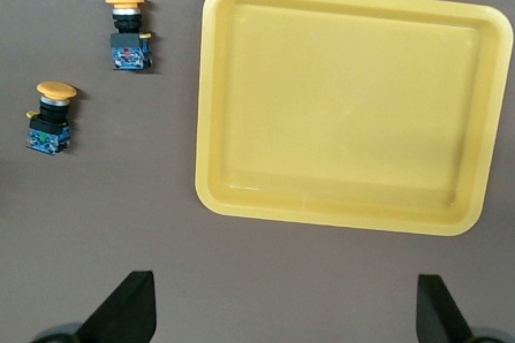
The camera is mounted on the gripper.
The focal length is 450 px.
TCP centering move for the yellow-capped button at column 55, row 91 (centimeters; use signs: + is right and up):
(-28, +6)
TCP to the yellow-capped button at column 55, row 91 along tool axis (centimeters):
34
